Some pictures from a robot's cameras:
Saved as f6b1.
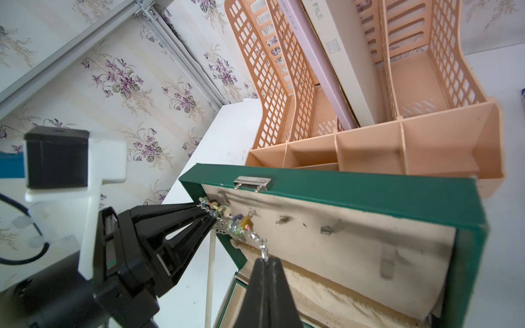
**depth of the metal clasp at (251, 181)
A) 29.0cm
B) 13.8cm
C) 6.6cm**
B

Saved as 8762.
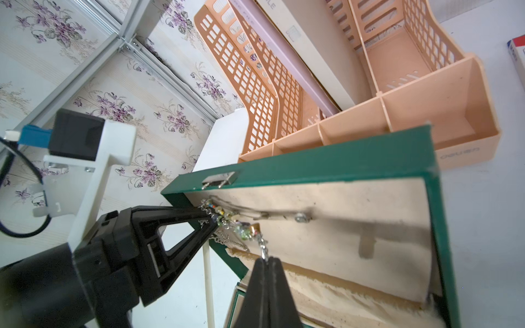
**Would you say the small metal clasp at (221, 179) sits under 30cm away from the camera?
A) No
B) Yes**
B

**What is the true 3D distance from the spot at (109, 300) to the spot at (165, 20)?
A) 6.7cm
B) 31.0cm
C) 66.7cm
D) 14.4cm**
C

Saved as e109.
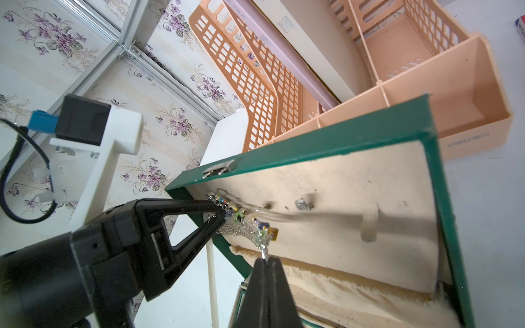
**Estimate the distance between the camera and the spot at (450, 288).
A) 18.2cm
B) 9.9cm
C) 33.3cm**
B

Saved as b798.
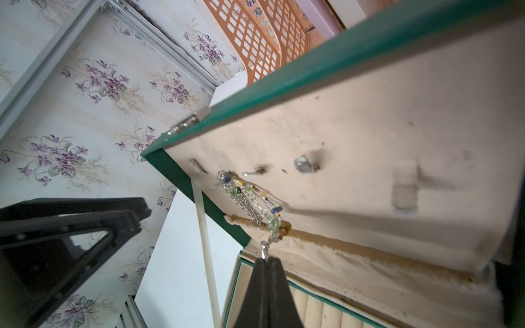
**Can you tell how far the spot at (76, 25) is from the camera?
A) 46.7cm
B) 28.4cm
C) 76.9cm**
A

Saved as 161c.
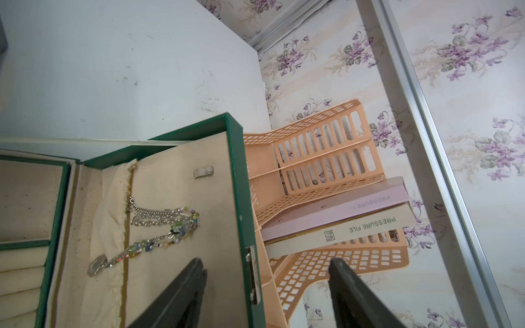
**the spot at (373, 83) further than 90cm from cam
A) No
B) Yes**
A

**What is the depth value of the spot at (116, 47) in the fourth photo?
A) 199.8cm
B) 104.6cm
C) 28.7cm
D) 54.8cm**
D

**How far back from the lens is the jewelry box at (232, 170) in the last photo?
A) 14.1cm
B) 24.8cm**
A

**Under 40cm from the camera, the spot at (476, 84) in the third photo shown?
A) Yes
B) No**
A

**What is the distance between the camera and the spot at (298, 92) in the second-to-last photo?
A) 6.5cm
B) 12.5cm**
A

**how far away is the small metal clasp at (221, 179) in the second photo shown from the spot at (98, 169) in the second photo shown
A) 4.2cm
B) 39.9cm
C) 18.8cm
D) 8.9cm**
D

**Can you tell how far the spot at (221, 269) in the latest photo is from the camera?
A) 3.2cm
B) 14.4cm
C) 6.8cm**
B

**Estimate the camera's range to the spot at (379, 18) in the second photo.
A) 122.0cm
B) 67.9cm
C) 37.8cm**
C

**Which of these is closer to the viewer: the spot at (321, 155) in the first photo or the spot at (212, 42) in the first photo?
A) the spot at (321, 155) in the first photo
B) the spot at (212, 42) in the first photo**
A

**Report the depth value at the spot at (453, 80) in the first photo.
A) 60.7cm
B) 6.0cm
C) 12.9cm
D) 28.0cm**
D

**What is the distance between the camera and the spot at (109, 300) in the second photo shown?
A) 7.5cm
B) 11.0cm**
B

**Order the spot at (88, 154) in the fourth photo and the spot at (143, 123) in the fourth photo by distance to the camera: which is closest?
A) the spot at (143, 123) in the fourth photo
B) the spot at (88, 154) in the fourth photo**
B

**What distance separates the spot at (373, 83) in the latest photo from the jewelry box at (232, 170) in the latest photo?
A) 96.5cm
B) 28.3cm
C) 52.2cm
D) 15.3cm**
C

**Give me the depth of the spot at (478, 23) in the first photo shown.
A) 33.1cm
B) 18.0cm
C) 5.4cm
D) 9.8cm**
A

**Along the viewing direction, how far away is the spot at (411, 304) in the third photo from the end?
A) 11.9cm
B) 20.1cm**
A

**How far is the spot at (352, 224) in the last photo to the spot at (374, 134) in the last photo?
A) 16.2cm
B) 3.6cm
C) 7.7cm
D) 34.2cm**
D

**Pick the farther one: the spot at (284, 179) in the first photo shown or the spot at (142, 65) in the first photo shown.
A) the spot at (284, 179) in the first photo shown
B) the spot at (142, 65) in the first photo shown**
B

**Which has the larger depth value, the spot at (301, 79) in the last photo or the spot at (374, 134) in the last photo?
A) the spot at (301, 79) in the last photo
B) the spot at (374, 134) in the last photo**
A

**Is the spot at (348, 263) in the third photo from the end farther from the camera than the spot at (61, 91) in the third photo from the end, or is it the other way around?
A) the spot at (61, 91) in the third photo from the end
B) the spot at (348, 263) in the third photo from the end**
A

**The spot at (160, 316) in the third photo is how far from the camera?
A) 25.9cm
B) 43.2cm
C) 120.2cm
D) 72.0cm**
B

